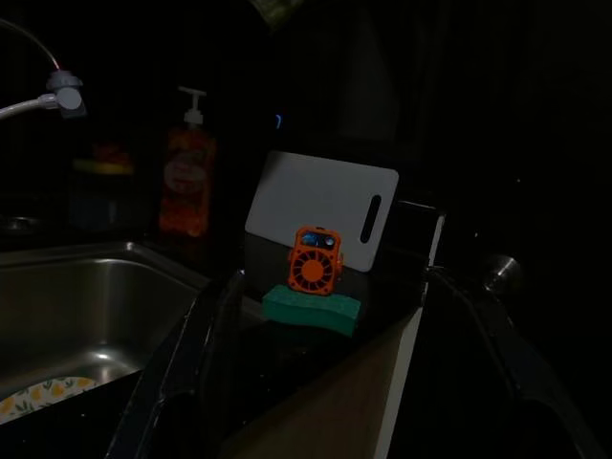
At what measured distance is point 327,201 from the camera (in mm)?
770

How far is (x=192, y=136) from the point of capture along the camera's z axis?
0.710 meters

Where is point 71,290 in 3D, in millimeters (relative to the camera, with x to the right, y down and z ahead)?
(-387, 117, 614)

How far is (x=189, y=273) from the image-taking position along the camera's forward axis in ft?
2.005

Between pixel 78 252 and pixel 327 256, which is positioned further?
pixel 78 252

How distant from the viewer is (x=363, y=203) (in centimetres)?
72.9

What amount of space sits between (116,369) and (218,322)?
67.1 cm

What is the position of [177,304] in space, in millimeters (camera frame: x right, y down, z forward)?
(-207, 134, 595)

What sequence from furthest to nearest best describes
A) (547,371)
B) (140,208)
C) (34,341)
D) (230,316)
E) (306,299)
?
(140,208), (34,341), (306,299), (230,316), (547,371)

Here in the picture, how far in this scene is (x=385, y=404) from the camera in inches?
29.30

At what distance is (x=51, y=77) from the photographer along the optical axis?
52.6cm

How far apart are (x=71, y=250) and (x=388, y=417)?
2.157ft

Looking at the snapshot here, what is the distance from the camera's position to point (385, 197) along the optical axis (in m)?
0.708

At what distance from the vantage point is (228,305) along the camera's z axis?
90 millimetres

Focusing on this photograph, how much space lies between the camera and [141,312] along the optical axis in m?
0.636

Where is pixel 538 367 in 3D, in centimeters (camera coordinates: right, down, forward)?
(4.1, 2.7, 6.8)

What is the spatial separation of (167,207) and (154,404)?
712 millimetres

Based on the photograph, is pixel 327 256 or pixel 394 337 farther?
pixel 394 337

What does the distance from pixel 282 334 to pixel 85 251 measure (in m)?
0.420

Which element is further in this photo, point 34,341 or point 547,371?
point 34,341

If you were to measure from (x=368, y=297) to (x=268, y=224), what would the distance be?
0.319 m

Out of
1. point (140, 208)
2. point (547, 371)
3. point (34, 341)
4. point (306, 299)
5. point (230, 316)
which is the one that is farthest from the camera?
point (140, 208)

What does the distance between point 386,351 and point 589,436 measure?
25.48 inches
